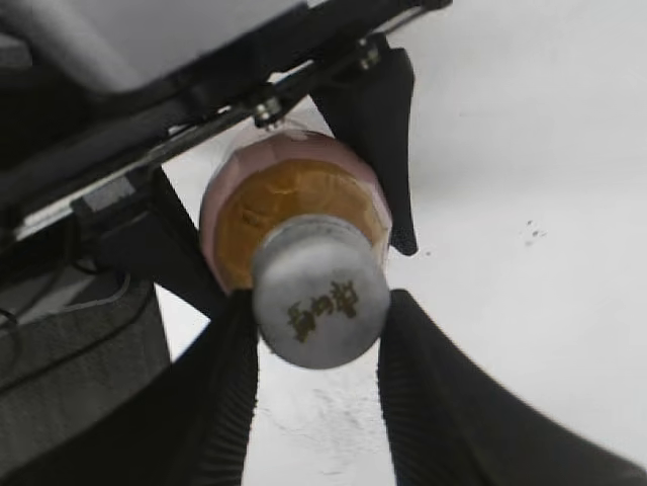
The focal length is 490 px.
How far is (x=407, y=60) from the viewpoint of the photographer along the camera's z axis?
14.4 cm

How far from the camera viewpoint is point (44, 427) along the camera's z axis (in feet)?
3.352

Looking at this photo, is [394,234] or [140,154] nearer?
[140,154]

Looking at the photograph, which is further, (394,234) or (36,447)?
(36,447)

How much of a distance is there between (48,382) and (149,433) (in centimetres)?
111.1

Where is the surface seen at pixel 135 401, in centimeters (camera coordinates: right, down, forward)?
(-2.8, 2.6, 7.4)

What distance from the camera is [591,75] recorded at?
32.0 cm

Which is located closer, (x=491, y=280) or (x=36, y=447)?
(x=491, y=280)

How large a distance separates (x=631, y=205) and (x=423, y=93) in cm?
16.9

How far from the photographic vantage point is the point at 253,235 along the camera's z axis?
0.131m

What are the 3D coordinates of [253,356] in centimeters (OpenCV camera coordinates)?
(-1.5, 2.8, 10.5)

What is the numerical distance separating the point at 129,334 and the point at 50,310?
213 mm

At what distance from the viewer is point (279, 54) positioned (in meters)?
0.124

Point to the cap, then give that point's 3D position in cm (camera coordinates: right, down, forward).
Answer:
(320, 292), at (-0.1, 1.3, 9.7)

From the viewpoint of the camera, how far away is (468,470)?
2.23 inches

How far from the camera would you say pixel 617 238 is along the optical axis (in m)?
0.351

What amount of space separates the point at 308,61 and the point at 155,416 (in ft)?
0.348

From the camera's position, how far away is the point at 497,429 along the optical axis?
2.60 inches
